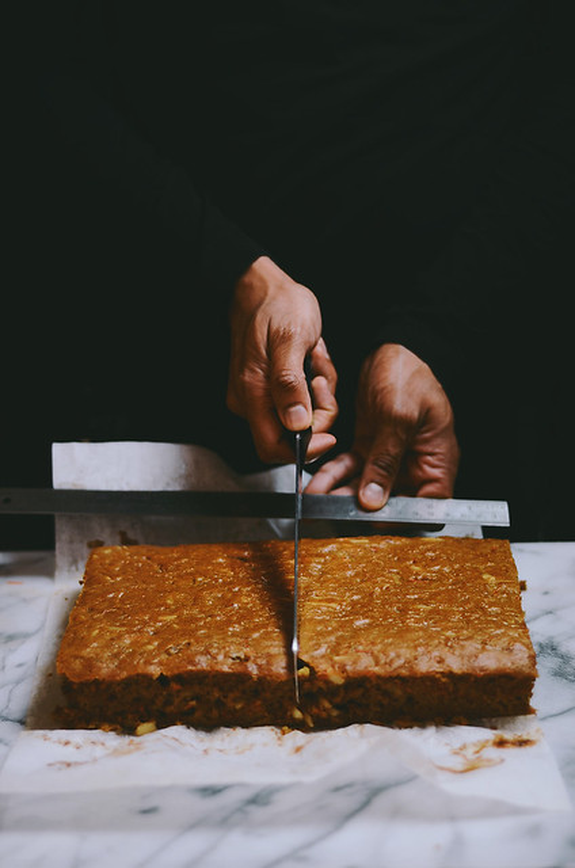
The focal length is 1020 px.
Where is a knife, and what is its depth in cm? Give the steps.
Position in the image: (297, 517)
Opposite edges: (297, 704), (300, 433)
Apparent size = sqrt((300 - 297)**2 + (704 - 433)**2) = 271 px
Real size ~ 19.7 cm
Distance from the camera = focal length * real size / apparent size = 1020 * 19.7 / 271 = 74.1 cm
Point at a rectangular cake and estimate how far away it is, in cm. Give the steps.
Position in the image: (346, 634)
Opposite edges: (61, 642), (525, 629)
Apparent size = sqrt((525 - 61)**2 + (642 - 629)**2) = 464 px
Real size ~ 29.1 cm
Distance from the camera = focal length * real size / apparent size = 1020 * 29.1 / 464 = 64.0 cm
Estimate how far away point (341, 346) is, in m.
0.905
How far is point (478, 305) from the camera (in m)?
0.872
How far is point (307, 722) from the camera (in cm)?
63.5
